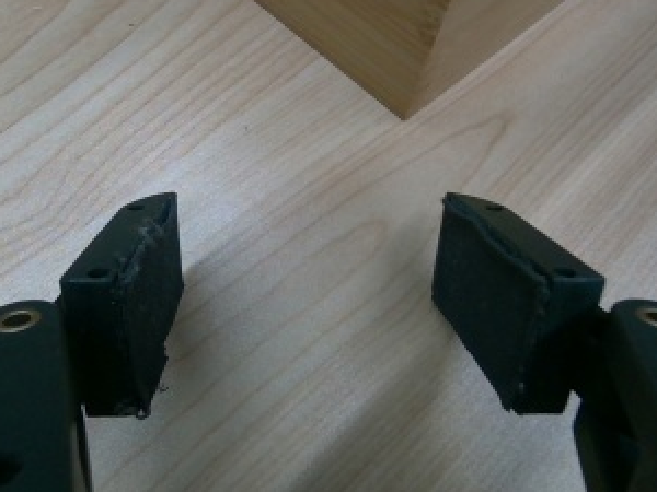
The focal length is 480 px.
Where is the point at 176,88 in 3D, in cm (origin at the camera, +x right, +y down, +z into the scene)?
(-4.2, -4.3, 12.6)

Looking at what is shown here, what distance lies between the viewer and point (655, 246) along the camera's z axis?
0.121m

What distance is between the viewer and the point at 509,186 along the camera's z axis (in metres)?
0.124

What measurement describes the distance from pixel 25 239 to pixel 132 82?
52mm

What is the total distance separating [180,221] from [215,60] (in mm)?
52

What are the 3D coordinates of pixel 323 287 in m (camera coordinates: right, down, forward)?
(-0.001, 0.009, 0.107)

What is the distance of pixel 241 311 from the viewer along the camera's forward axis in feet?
0.336

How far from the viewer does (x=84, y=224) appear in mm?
107

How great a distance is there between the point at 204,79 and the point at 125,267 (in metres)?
0.086

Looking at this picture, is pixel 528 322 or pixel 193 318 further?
pixel 193 318

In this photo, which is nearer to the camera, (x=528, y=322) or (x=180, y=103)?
(x=528, y=322)

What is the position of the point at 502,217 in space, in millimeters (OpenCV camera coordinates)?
(24, -4, 70)

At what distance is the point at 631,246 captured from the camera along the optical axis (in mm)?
120

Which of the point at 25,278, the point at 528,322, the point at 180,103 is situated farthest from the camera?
the point at 180,103

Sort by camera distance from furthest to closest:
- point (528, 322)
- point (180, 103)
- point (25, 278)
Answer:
point (180, 103), point (25, 278), point (528, 322)

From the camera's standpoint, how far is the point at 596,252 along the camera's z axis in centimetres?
11.8

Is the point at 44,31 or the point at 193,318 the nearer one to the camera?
the point at 193,318

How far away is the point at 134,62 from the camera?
0.422 ft

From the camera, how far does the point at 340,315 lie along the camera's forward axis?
4.11 inches

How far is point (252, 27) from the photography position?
0.455 ft

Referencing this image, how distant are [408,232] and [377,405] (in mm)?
41

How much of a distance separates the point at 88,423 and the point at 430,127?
0.350 ft

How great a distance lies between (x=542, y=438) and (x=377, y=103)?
0.088 metres
